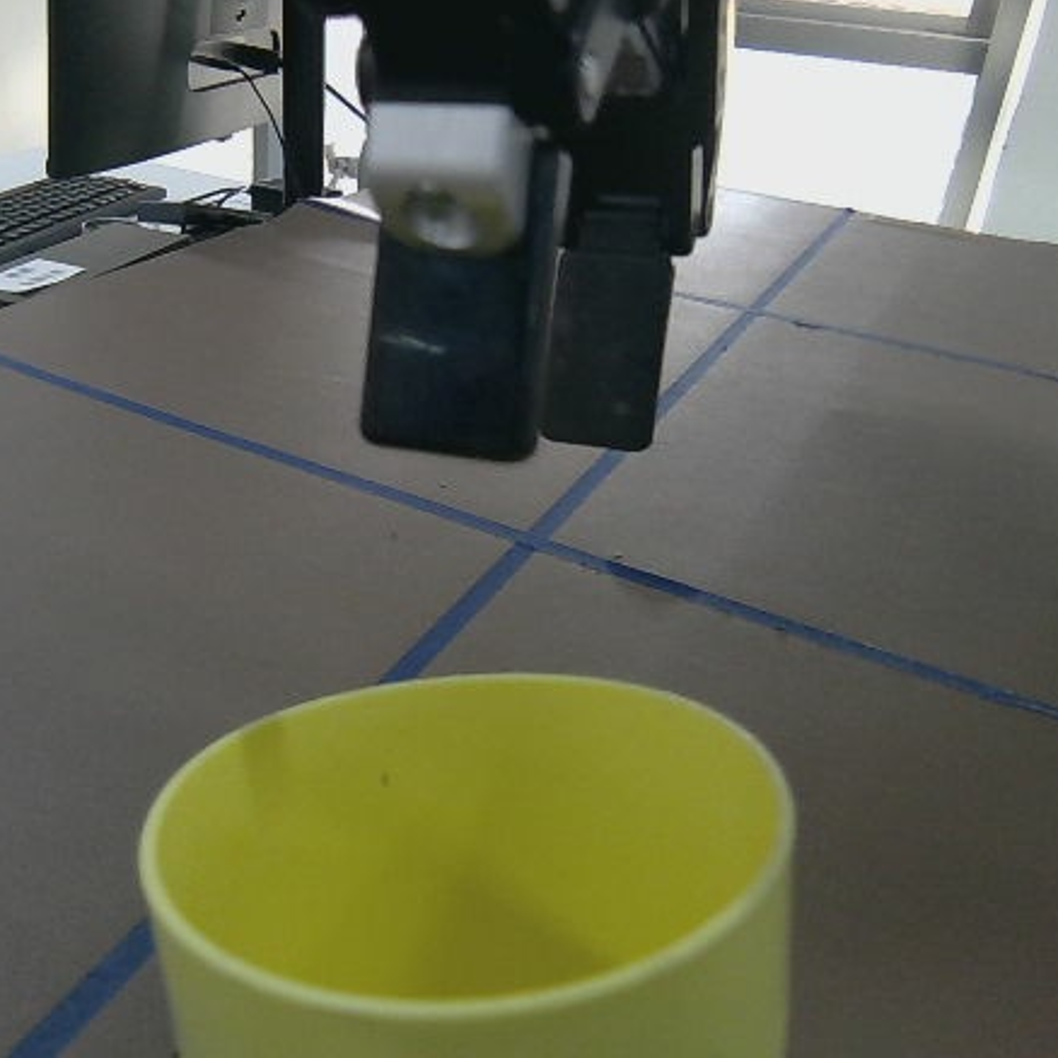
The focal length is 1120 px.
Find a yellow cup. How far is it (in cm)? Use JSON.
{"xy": [464, 865], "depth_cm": 16.4}
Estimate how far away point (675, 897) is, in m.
0.151
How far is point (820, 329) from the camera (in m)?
0.791
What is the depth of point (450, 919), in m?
0.163
